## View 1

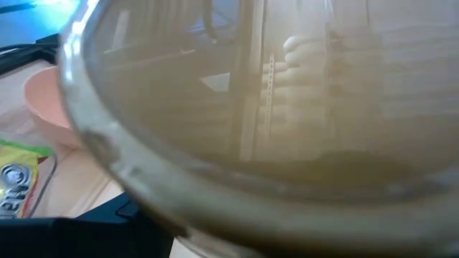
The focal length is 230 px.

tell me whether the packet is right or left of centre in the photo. Left.
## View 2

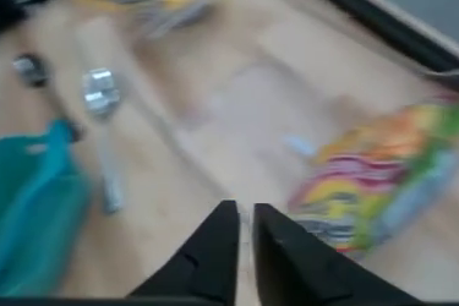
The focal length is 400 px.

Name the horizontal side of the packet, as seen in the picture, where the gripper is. Left.
